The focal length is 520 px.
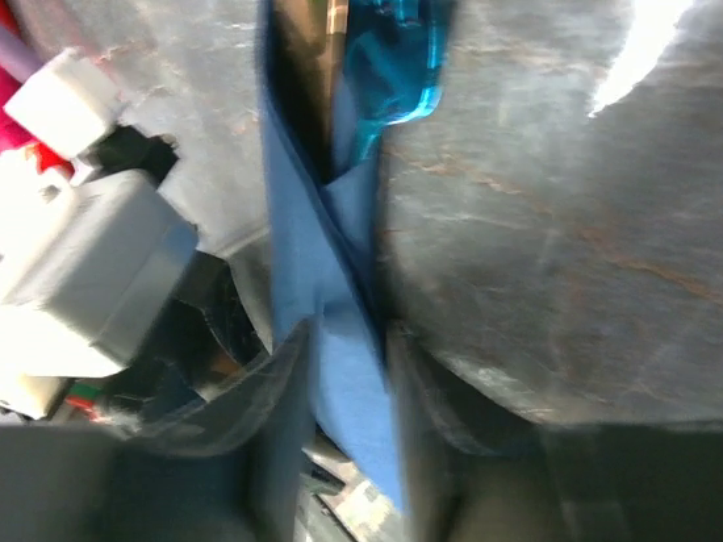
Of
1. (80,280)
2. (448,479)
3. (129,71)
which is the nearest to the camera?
(448,479)

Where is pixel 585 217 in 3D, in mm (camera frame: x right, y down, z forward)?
(36, -9, 83)

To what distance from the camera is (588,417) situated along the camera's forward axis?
109mm

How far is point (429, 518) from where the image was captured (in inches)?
2.86

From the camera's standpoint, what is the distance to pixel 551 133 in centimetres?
8.0

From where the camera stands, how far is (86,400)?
0.476ft

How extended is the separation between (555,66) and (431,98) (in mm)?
25

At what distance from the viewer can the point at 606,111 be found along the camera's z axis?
7.1 centimetres

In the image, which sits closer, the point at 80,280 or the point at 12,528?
the point at 12,528

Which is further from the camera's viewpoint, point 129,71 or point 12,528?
point 129,71

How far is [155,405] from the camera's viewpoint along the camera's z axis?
152mm

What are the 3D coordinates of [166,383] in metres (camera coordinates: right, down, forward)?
(-0.059, 0.034, 0.156)

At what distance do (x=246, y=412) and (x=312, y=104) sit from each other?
7.1 centimetres

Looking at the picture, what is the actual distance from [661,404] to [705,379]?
12mm

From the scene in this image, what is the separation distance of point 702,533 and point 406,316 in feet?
0.371

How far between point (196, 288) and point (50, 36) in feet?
0.682

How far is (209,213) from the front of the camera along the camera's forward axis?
22.6cm

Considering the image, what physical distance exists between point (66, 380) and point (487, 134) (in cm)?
13.5

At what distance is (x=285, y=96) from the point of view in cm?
12.3

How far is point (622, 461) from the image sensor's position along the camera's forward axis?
33 mm

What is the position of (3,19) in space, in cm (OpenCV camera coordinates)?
(-22.3, -15.7, 31.3)

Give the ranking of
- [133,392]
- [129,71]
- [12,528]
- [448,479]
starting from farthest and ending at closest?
[129,71], [133,392], [448,479], [12,528]

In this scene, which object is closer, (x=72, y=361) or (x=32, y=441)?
(x=32, y=441)
